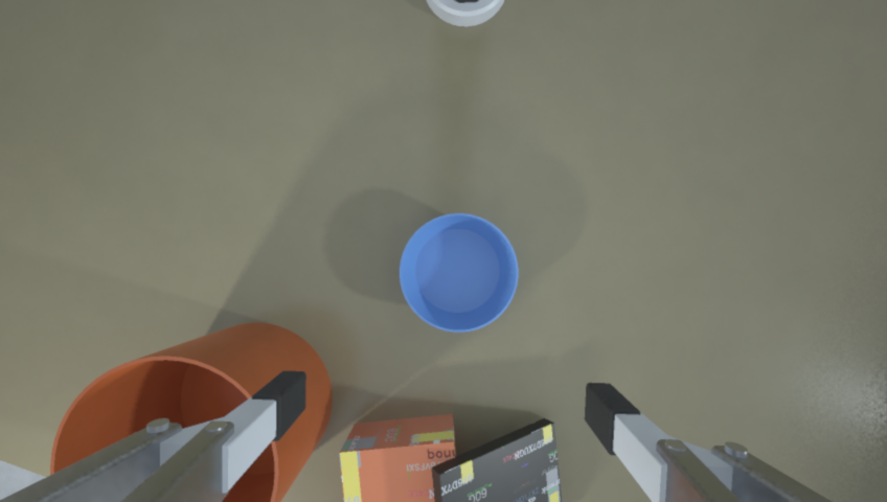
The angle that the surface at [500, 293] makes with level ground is 72°.
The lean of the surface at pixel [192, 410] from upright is 90°.
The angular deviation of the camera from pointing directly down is 0°.
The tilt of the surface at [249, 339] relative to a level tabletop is 90°.
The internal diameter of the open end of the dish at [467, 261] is 109 millimeters.
